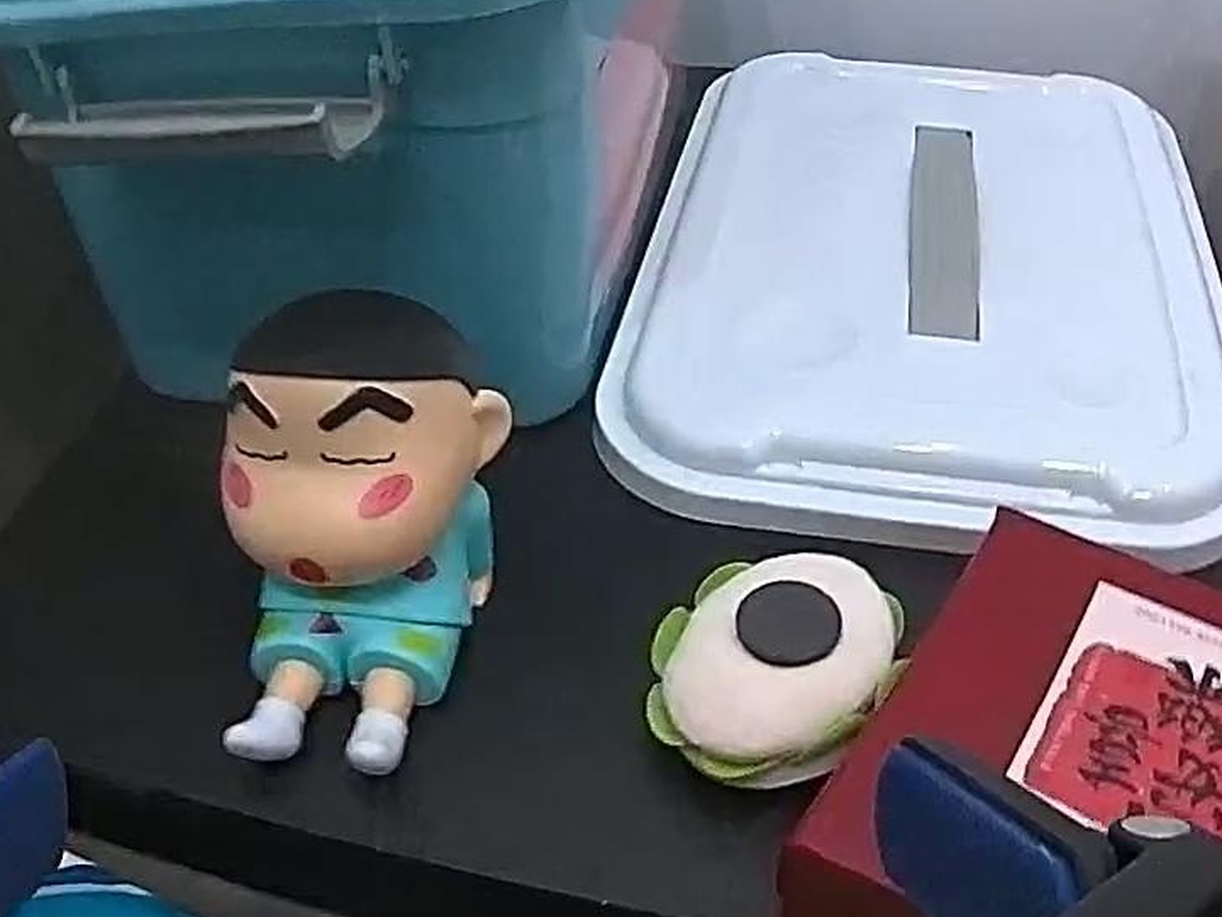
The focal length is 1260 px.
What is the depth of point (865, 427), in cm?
33.9
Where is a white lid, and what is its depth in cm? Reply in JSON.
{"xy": [926, 299], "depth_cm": 38.0}
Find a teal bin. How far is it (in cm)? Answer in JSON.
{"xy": [361, 38], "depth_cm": 29.2}
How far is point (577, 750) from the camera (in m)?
0.296
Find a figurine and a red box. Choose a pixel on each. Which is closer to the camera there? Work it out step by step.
Figurine: pixel (361, 421), depth ≈ 28.1 cm
Red box: pixel (1143, 734), depth ≈ 22.6 cm
Depths: 22.6 < 28.1
Closer to the camera: red box
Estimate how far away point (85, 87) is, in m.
0.325
